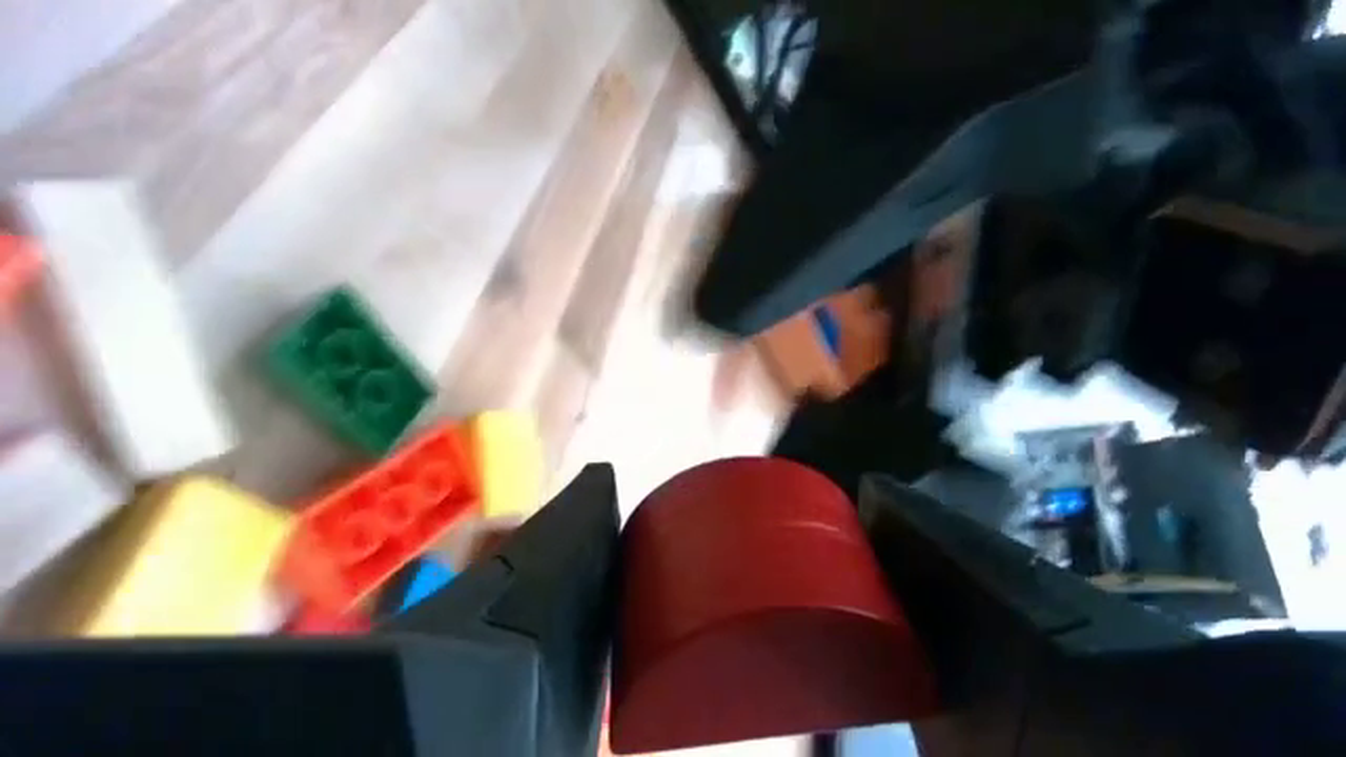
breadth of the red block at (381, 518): 3.1 cm.
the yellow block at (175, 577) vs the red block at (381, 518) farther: The red block.
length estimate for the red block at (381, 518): 6.9 cm.
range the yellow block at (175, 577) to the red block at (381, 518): 6.1 cm.
